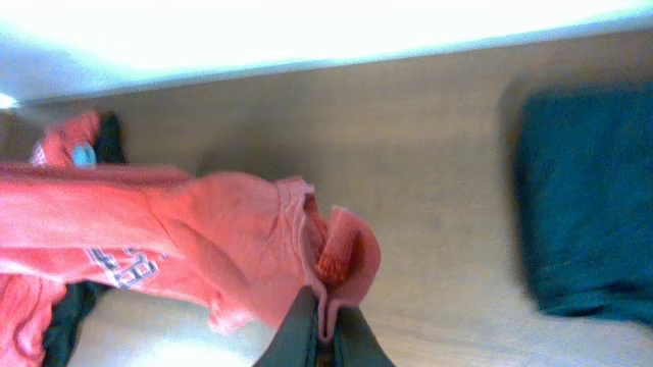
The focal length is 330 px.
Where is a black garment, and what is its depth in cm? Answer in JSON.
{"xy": [584, 181], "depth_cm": 34.2}
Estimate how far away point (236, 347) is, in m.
0.49
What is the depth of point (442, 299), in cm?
41.3
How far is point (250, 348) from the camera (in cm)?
48.5
